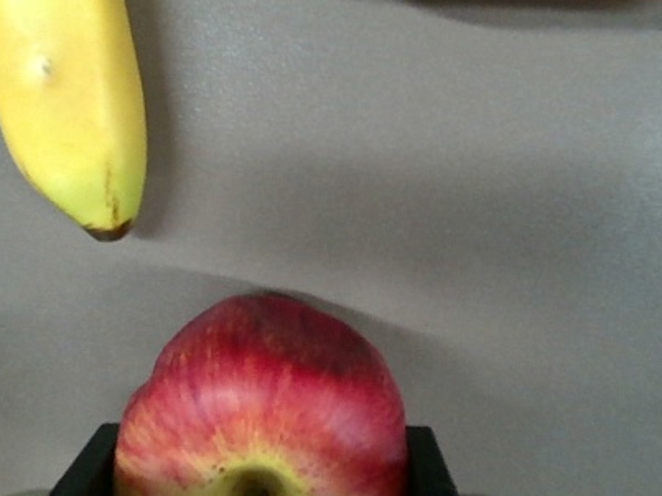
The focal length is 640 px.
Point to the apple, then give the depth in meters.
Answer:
(261, 483), 0.136 meters

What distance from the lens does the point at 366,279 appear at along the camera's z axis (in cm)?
18.7

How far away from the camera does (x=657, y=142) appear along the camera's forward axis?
0.589ft

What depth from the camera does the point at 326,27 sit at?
6.80 inches

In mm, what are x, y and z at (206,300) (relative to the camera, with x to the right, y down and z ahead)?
(-37, 16, 188)

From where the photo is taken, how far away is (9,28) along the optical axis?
0.139 metres

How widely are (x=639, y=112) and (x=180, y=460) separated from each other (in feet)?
0.489

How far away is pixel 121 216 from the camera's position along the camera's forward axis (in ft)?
0.527

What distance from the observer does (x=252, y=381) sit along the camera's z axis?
0.132 metres

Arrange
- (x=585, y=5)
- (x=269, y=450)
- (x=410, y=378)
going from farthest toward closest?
1. (x=410, y=378)
2. (x=585, y=5)
3. (x=269, y=450)

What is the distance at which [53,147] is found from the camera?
0.485 feet

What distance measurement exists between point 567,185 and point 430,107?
4.5cm

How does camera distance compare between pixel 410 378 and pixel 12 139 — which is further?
pixel 410 378

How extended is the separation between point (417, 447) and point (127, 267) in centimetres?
9.8

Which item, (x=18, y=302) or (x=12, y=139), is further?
(x=18, y=302)

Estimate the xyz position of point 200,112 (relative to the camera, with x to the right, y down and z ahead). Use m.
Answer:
(-0.037, -0.038, 0.178)

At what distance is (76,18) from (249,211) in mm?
68

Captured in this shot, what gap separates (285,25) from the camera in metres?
0.173
